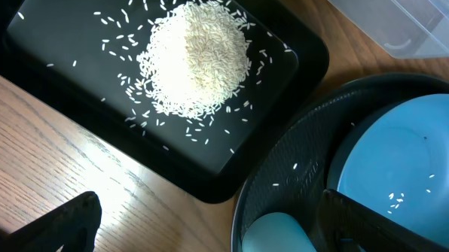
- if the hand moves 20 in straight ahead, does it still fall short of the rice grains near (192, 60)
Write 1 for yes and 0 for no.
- 0
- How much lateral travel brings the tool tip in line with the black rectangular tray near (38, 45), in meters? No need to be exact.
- left: 0.16 m
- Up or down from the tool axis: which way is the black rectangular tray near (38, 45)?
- up
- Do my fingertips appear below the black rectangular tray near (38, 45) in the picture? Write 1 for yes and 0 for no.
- 1
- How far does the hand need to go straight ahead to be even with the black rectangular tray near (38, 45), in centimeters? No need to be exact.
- 16 cm
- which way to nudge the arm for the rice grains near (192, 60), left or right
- left
